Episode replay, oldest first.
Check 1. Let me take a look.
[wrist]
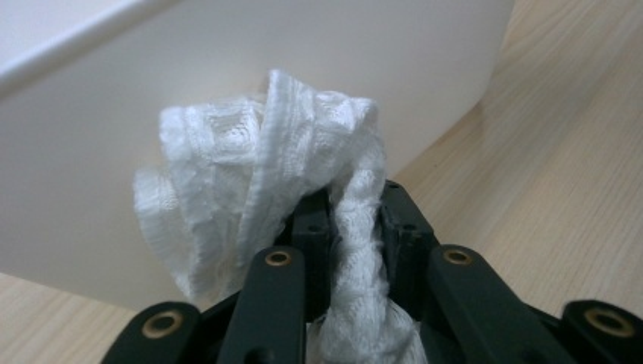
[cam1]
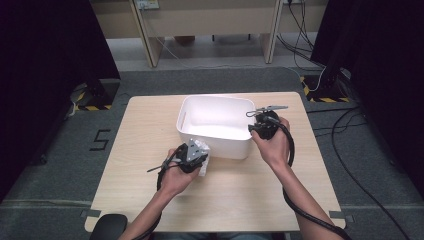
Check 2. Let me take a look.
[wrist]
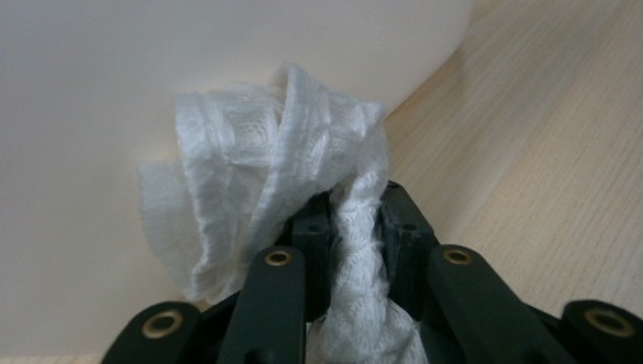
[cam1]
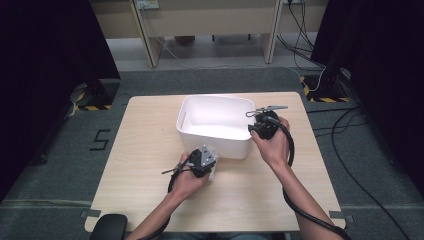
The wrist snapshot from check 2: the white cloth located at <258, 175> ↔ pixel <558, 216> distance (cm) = 11.6
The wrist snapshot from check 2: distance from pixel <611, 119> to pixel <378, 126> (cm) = 11.5
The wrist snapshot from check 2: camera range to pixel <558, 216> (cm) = 12.4
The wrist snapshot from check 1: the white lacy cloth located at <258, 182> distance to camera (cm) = 7.7
